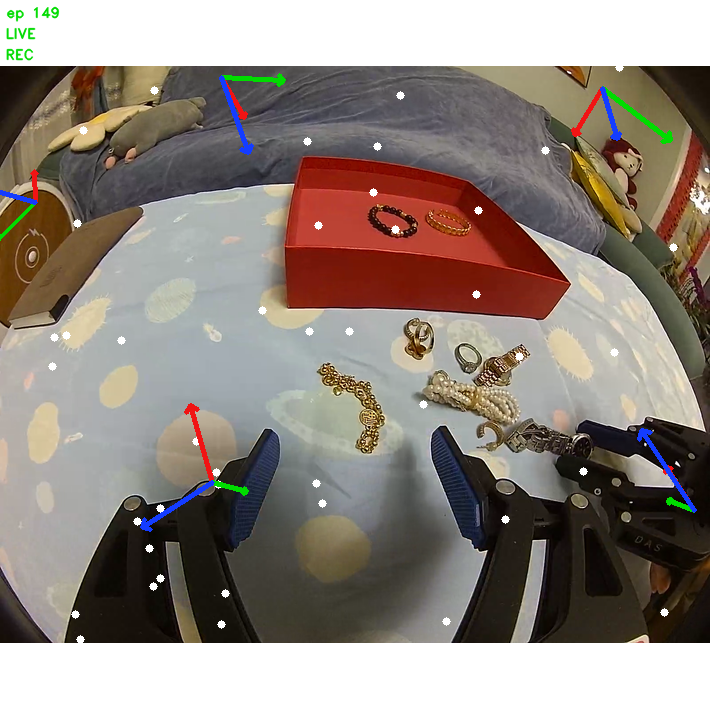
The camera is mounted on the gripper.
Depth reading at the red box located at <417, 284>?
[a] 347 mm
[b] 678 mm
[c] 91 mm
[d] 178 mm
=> d
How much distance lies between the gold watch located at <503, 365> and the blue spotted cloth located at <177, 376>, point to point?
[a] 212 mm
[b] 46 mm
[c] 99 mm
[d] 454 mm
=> a
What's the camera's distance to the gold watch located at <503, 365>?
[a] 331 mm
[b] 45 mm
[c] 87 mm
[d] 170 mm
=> d
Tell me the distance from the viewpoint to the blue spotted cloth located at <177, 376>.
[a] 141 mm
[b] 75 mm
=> a
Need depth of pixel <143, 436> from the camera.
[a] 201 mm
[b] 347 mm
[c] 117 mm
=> c
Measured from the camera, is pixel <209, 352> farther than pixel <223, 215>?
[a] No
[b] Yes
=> a
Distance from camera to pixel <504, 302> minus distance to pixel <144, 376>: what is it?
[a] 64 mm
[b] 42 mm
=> a
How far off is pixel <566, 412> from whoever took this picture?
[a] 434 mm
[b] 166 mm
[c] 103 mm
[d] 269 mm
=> b
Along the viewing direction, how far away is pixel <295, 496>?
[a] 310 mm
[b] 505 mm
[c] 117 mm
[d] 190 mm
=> c
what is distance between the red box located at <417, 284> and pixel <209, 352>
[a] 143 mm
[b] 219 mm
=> a
